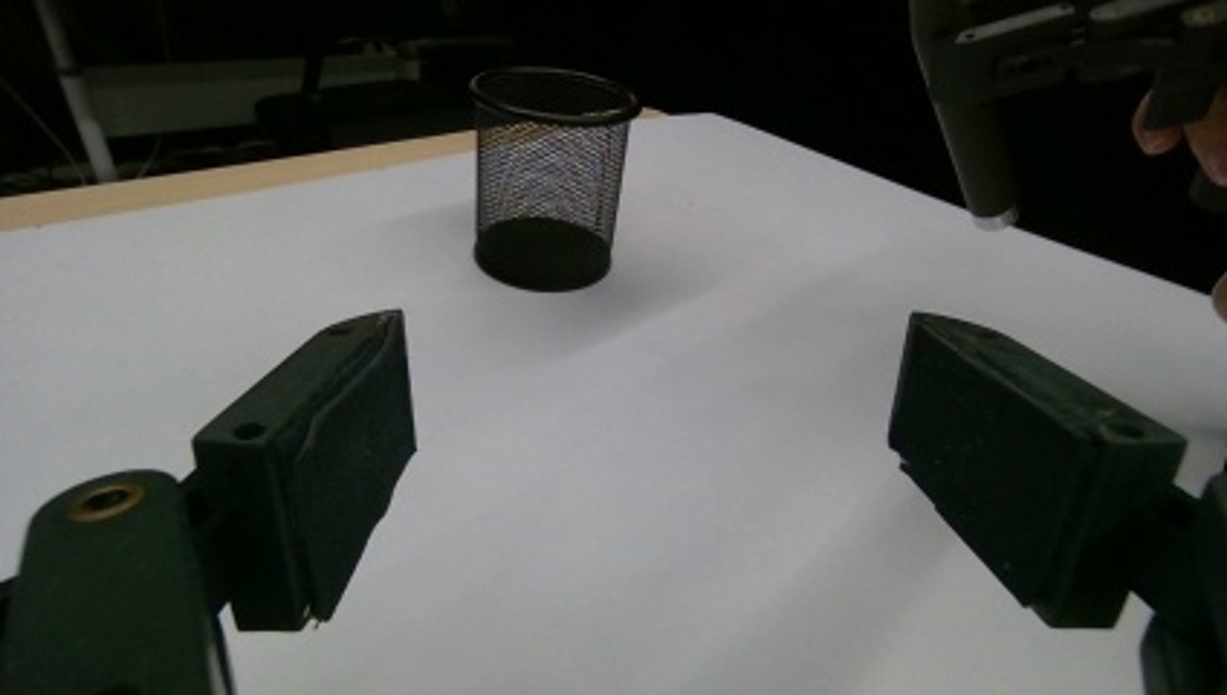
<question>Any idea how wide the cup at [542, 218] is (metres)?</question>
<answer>Roughly 0.07 metres</answer>
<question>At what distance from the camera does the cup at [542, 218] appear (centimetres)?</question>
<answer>Roughly 33 centimetres</answer>
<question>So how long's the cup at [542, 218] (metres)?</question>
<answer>Roughly 0.13 metres</answer>
